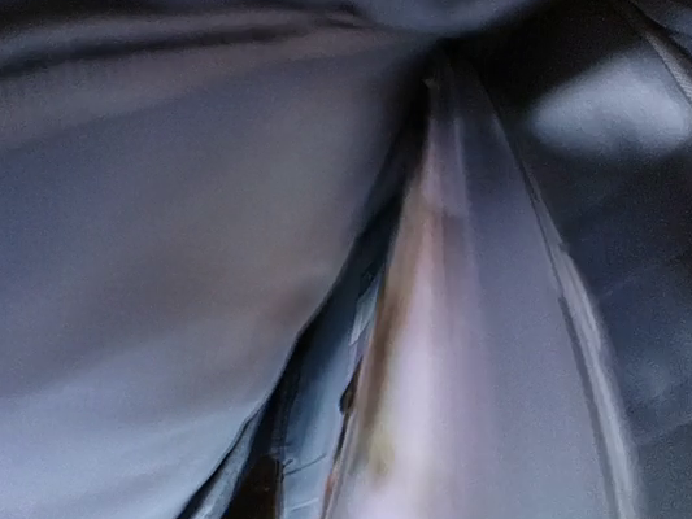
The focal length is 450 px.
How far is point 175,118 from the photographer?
81mm

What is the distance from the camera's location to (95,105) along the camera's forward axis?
0.07m

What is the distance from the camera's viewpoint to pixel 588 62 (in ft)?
0.38

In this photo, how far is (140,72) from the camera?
7.0 cm

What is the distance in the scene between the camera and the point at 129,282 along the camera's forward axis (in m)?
0.09

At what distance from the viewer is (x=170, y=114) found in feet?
0.26

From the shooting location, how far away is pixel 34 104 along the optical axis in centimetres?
5.8

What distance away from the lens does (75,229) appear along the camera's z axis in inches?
2.94
